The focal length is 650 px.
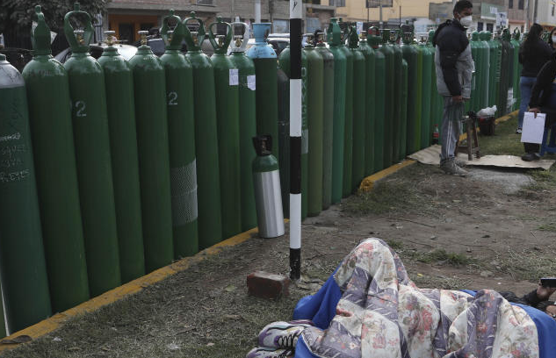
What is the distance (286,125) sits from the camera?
576cm

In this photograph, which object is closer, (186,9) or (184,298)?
(184,298)

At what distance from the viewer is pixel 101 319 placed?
12.6 feet

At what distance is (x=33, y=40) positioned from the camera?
377cm

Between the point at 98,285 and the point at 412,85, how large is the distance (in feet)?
18.6

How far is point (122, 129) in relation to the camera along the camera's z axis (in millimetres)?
4251

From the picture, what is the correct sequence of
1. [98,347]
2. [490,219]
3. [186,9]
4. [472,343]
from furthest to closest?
[186,9] > [490,219] > [98,347] > [472,343]

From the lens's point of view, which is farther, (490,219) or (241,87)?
(490,219)

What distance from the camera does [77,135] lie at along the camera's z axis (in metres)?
4.00

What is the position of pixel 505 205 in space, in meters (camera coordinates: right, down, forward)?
(2.46, 0.29, 6.95)

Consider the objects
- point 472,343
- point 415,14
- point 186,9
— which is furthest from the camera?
point 415,14

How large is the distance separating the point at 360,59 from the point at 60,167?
390 cm

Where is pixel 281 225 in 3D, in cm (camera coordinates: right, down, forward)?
(3, 40, 542)

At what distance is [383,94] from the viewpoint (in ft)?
25.0

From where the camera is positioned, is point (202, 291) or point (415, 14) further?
point (415, 14)

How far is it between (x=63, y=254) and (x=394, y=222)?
3.38 meters

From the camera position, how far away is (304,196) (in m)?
6.15

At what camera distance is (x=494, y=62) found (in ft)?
42.7

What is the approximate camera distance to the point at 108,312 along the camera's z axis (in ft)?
12.8

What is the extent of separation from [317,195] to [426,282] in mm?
1918

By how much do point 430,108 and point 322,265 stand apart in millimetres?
5458

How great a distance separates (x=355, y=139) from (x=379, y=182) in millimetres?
719

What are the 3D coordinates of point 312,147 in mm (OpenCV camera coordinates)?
(324, -292, 6130)
